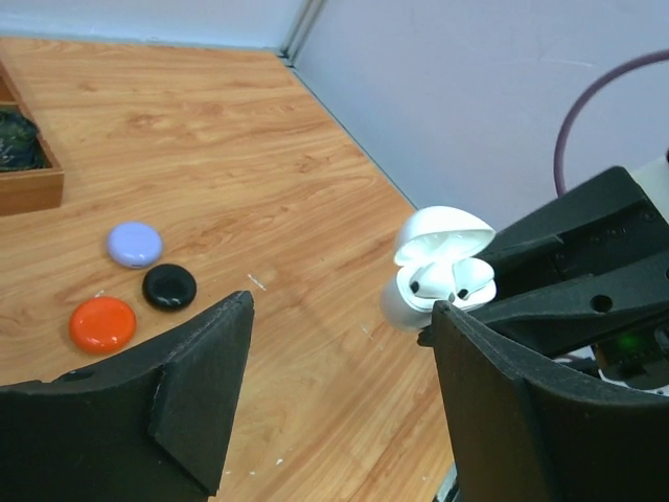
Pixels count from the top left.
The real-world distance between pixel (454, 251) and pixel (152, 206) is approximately 15.1 inches.
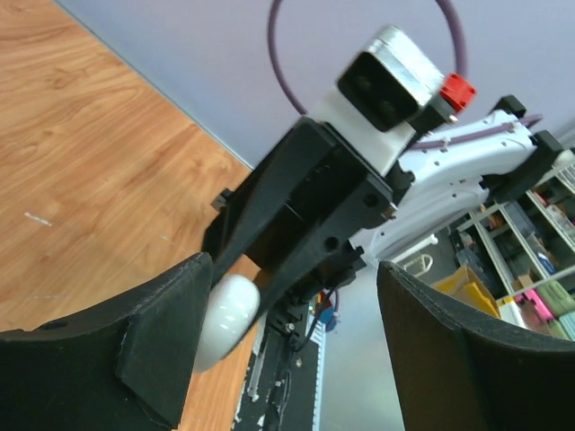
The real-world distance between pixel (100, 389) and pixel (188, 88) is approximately 30.5 inches.
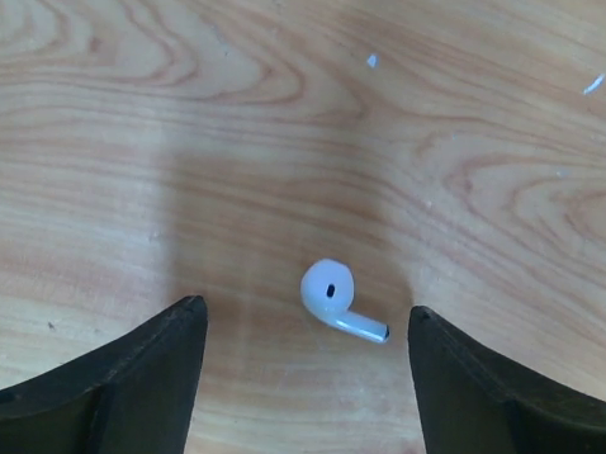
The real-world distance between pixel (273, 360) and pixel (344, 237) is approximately 1.8 inches.
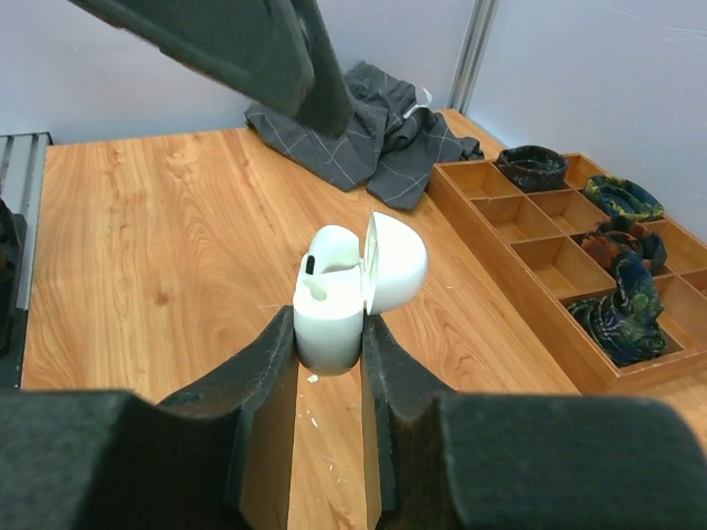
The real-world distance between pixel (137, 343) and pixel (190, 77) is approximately 17.6 inches.
